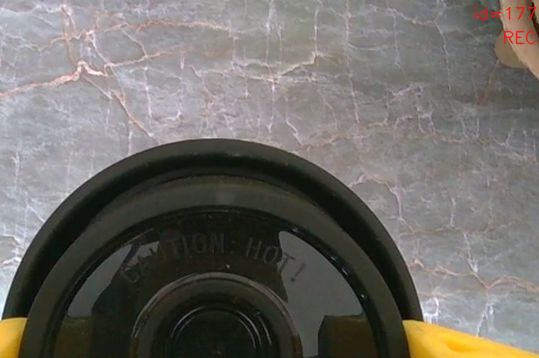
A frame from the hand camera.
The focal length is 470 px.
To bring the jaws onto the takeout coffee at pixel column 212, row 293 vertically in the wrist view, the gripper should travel 1.7 cm up.
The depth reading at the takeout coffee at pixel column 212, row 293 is 8.1 cm.
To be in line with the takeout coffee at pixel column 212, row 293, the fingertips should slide 0.1 cm to the left.
